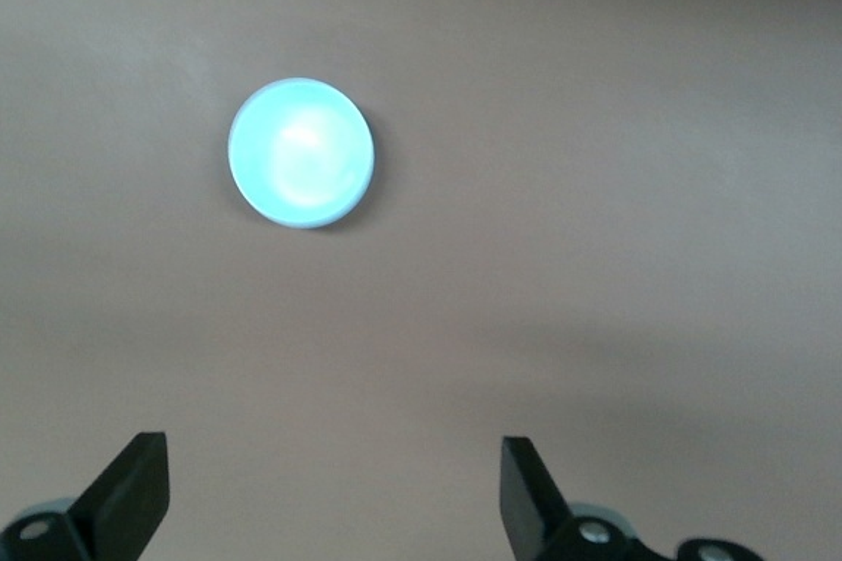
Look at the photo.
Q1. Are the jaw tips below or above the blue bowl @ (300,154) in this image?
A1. Below.

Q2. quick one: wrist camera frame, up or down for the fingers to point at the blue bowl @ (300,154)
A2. Up.

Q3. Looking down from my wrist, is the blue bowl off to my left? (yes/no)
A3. Yes.

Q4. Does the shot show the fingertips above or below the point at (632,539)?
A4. Above.

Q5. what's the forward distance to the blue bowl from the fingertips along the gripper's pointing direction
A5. 34.9 cm.

